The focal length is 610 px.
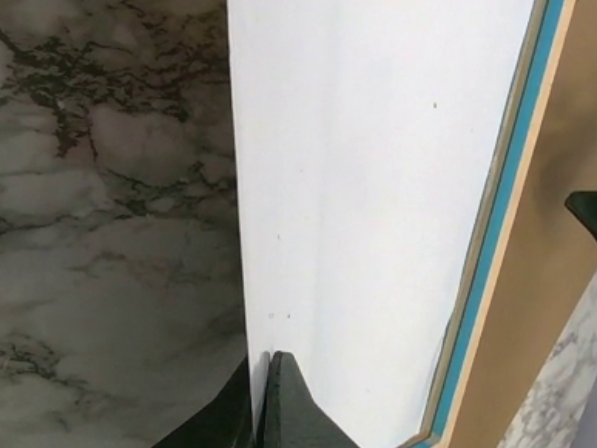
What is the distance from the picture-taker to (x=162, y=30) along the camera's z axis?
0.623 ft

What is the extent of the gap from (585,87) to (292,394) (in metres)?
0.408

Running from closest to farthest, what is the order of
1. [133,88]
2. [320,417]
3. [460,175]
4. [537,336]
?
[320,417]
[133,88]
[460,175]
[537,336]

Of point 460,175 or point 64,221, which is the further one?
point 460,175

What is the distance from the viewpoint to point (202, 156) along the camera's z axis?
0.213 meters

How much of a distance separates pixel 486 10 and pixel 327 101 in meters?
0.123

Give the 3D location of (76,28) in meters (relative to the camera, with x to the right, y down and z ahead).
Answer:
(-0.061, -0.053, 0.170)

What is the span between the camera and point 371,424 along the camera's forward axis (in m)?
0.334

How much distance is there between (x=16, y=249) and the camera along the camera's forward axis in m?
0.173

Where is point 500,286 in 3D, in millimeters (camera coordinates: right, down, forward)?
(146, 45, 433)

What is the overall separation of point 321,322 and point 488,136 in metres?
0.147

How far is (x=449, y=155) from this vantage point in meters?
0.301

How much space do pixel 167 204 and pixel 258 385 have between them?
0.345 ft

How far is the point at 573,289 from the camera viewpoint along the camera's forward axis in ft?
1.847

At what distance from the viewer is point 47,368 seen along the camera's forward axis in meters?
0.190

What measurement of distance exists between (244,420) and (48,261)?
11.0 cm

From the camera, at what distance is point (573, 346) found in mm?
644

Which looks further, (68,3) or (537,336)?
(537,336)

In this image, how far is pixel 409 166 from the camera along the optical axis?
10.77 inches

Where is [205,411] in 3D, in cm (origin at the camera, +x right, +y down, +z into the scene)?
(-1.6, 3.2, 10.0)

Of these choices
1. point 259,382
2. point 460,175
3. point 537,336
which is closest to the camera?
point 259,382

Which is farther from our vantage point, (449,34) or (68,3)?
(449,34)

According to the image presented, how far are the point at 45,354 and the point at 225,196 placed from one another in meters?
0.083
